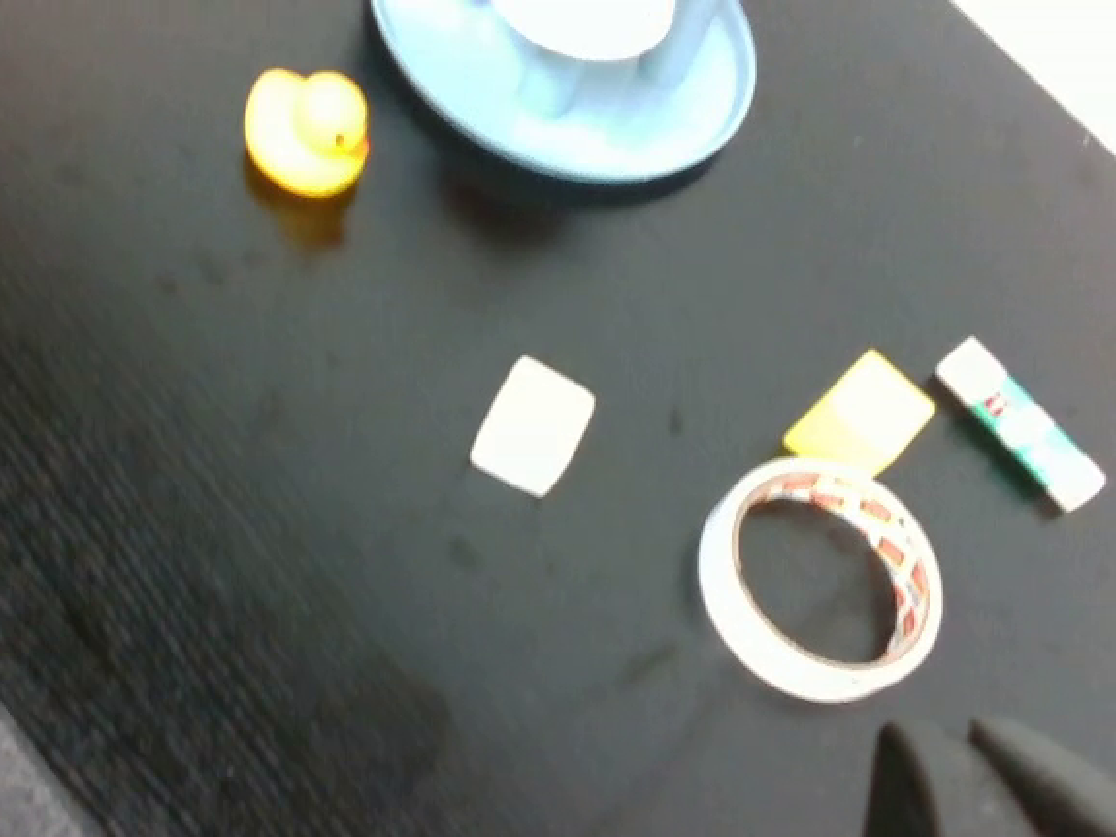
1. Determine the bigger item in real life: the yellow cube at pixel <872, 412> or the tape roll.
The tape roll.
2. Along the camera's axes, how far is it from the tape roll at pixel <820, 484> to the yellow cube at pixel <872, 412> in each of left/right, up/down and forward/back?
2.1 centimetres to the right, 3.0 centimetres up, 0.3 centimetres back.
